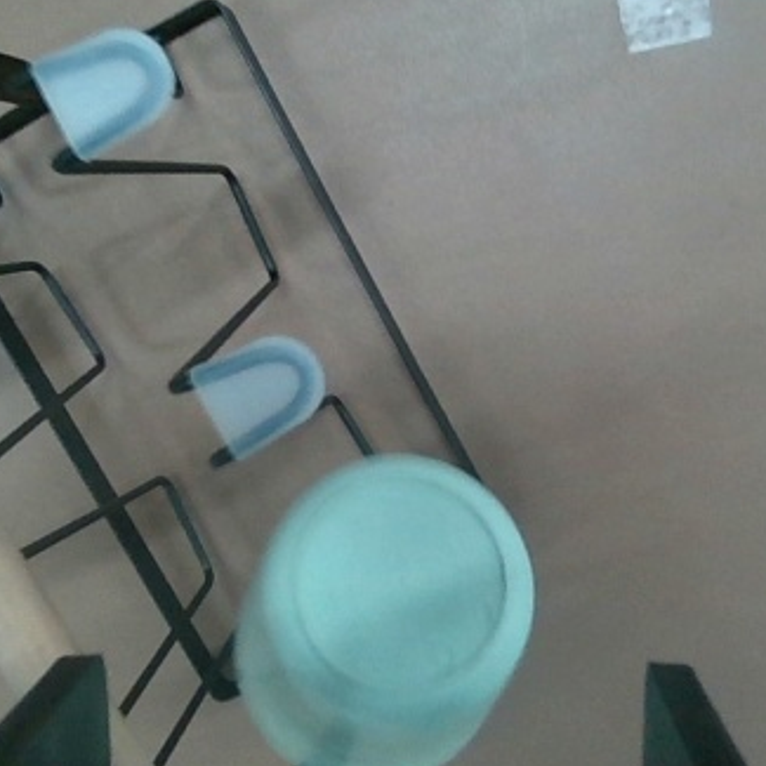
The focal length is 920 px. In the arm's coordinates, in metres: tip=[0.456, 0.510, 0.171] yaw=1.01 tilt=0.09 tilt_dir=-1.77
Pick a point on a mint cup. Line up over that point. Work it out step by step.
Mint cup: pixel (387, 606)
Where the gripper would land: (413, 578)
Gap right in the image ≈ -0.005 m
Gap up in the image ≈ -0.005 m
Image right, in the arm's axes = (cos(yaw), sin(yaw)) = (cos(1.01), sin(1.01)) = (0.532, 0.847)
Image up, in the arm's axes = (-sin(yaw), cos(yaw)) = (-0.847, 0.532)
Move = gap right × image right + gap up × image up = -0.005 × (0.532, 0.847) + (-0.005) × (-0.847, 0.532) = (0.002, -0.007) m
Goal = tip + move = (0.456, 0.510) + (0.002, -0.007) = (0.458, 0.503) m
Distance to move = √(0.002² + (-0.007)²) = 0.007 m
Lined up already (within 0.02 m)? 0.007 < 0.02, so yes
